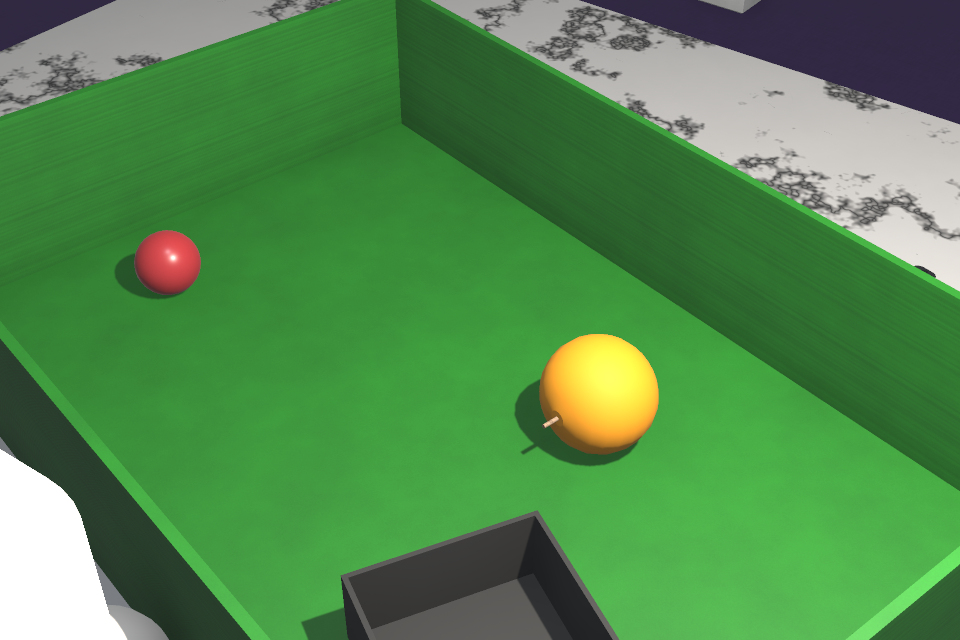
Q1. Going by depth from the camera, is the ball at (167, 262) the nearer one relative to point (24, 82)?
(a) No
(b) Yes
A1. b

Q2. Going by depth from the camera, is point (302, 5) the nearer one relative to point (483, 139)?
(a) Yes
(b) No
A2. b

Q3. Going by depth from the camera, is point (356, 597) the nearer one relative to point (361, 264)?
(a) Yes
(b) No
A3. a

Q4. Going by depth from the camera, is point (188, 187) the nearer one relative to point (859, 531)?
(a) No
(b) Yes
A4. a

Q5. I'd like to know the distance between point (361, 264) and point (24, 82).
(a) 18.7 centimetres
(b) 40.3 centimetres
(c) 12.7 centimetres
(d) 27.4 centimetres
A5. b

